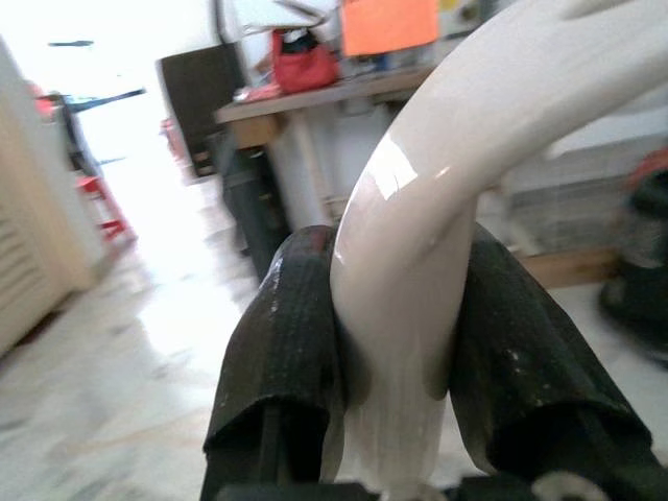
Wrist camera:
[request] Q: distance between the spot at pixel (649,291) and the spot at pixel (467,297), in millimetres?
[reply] It's about 1094 millimetres.
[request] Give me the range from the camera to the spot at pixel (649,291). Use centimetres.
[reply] I'd estimate 92.6 centimetres.
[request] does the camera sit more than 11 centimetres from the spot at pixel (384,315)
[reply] no
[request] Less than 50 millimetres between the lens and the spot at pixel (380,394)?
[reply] no
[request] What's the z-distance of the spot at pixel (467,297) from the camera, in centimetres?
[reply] 6.5 centimetres.
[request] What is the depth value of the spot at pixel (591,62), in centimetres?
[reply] Approximately 7.0 centimetres.
